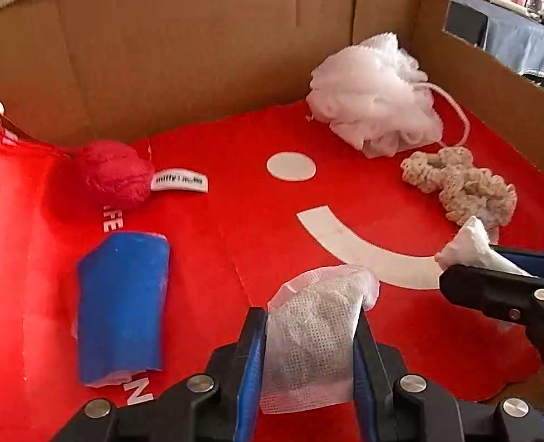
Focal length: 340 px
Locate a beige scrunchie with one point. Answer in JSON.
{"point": [463, 185]}
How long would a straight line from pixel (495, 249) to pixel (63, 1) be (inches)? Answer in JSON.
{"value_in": 10.8}
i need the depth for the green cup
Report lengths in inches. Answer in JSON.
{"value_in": null}
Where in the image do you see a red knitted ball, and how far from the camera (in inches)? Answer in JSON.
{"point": [107, 174], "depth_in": 7.0}
